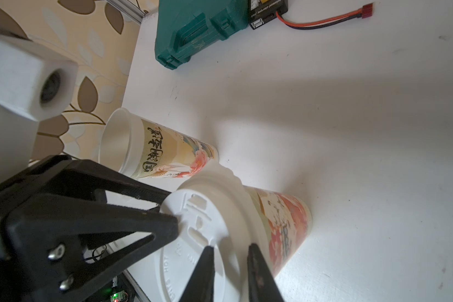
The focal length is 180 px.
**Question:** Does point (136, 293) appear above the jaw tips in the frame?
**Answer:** No.

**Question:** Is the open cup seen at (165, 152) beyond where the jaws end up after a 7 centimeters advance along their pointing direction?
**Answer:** yes

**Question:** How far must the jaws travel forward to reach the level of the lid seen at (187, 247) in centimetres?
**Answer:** Around 2 centimeters to go.

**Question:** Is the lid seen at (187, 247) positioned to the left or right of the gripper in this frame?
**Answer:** Confirmed: left.

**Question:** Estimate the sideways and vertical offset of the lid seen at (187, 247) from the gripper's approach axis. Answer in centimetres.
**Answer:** In the gripper frame, pointing the fingers straight at the lid seen at (187, 247) calls for a shift of 3 centimeters to the left and 2 centimeters down.

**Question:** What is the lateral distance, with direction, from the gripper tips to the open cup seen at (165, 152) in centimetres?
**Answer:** For the open cup seen at (165, 152): 9 centimeters to the left.

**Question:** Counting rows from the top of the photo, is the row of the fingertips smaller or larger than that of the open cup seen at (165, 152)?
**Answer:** The row number is larger for the fingertips.

